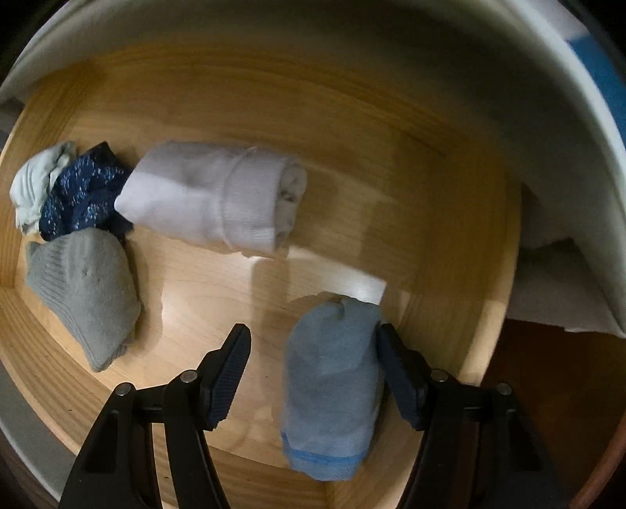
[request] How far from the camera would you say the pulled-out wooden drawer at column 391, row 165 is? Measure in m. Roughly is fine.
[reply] 0.14 m.
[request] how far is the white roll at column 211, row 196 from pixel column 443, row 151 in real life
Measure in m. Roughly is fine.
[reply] 0.16 m.
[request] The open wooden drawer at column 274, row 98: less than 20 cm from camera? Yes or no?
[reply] Yes.
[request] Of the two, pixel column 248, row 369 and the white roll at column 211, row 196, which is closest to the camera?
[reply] The white roll at column 211, row 196.
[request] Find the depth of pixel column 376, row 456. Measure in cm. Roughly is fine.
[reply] 10 cm.
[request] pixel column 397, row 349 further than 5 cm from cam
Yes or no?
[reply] Yes.
